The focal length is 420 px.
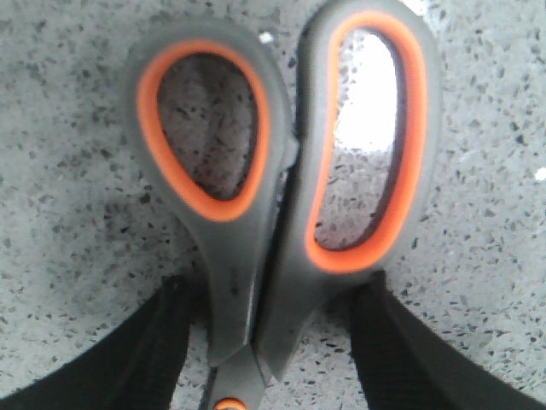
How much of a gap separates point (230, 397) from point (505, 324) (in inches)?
3.31

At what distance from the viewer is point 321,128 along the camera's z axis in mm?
101

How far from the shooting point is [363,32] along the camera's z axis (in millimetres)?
104

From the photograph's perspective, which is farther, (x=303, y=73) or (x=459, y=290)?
(x=459, y=290)

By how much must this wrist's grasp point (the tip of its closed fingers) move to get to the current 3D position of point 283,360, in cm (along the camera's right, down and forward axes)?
(0.3, 1.6, 0.4)

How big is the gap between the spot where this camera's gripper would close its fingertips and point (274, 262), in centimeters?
1.4

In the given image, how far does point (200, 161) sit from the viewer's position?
4.50 inches

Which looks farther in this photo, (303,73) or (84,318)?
(84,318)

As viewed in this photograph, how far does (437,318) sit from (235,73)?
91mm

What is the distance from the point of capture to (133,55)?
0.328 ft

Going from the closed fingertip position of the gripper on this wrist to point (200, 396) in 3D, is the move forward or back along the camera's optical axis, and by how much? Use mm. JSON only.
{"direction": "forward", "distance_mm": 19}

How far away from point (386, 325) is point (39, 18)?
4.32 inches

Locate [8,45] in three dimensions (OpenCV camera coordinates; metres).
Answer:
(-0.067, -0.036, 0.107)

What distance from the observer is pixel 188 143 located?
0.113 meters

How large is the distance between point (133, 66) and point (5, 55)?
1.43 inches

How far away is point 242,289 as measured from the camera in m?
0.112

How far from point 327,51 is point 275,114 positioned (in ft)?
0.061

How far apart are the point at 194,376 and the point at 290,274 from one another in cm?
5.1

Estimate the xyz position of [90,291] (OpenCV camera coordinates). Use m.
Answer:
(-0.054, 0.030, 0.125)

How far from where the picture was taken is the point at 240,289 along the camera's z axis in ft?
0.368

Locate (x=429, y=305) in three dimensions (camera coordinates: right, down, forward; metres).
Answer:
(0.046, 0.034, 0.125)

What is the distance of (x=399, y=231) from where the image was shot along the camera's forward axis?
0.108m

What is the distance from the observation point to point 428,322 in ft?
0.414

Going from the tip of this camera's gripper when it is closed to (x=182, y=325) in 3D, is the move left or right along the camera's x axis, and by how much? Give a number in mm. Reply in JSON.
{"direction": "left", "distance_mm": 22}
